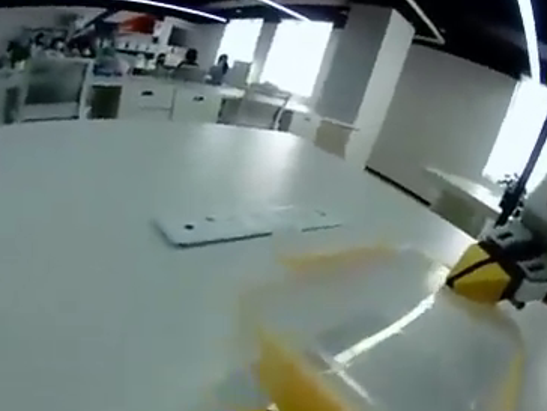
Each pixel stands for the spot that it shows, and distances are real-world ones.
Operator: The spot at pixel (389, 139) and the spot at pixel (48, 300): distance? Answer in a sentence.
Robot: The distance separating the spot at pixel (389, 139) and the spot at pixel (48, 300) is roughly 5696 millimeters.
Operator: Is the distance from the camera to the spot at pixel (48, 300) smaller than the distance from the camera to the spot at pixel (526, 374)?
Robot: yes
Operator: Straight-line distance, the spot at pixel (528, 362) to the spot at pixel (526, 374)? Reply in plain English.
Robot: Straight-line distance, the spot at pixel (528, 362) to the spot at pixel (526, 374): 34 millimeters.
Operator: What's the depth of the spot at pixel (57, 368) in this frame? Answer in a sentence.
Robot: The spot at pixel (57, 368) lies at roughly 137 millimeters from the camera.
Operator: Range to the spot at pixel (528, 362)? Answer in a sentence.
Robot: The camera is separated from the spot at pixel (528, 362) by 276 millimeters.
